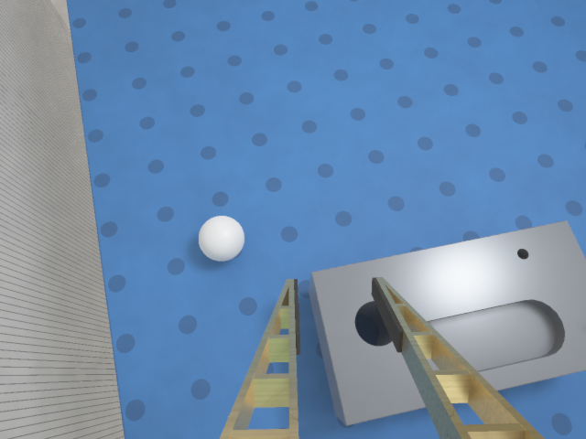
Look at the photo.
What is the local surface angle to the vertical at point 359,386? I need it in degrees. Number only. 90
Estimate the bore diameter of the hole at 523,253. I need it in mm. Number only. 8
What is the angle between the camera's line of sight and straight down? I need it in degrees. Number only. 21
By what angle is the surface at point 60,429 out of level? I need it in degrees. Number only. 90
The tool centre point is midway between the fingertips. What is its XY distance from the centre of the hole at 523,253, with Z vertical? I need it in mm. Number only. 160
